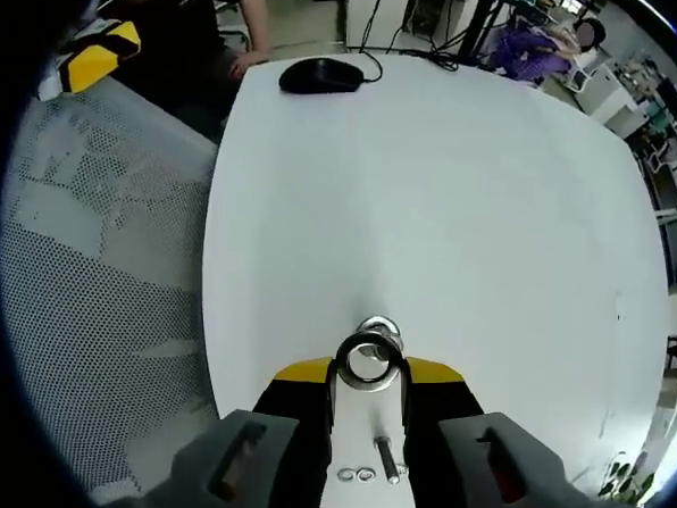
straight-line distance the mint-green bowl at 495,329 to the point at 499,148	Can't see any mint-green bowl
distance between the point at 412,60 and the point at 176,284	0.469 metres
the point at 558,194 to the point at 233,265 dist	0.430 metres
